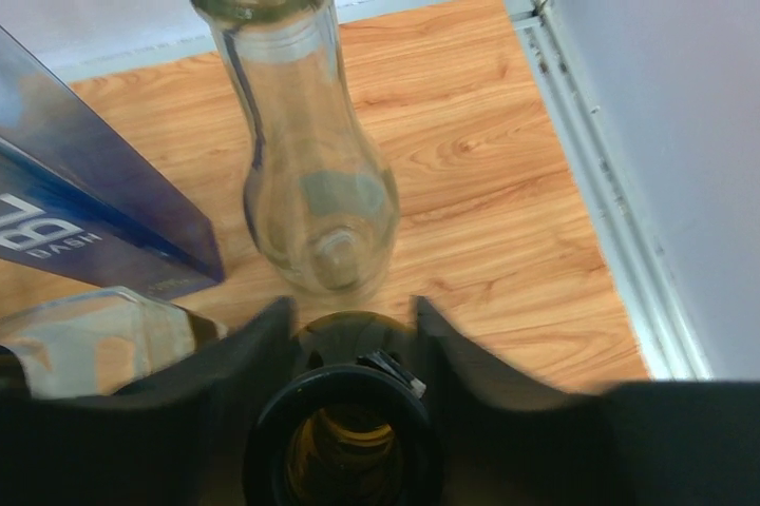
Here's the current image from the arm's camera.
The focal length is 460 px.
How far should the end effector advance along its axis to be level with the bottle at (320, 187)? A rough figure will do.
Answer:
~2 in
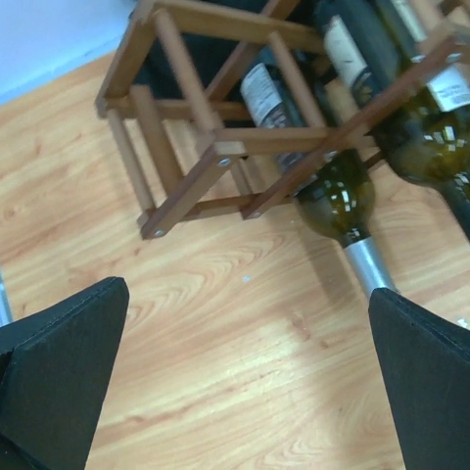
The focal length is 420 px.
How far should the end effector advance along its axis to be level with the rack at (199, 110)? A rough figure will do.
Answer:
~6 in
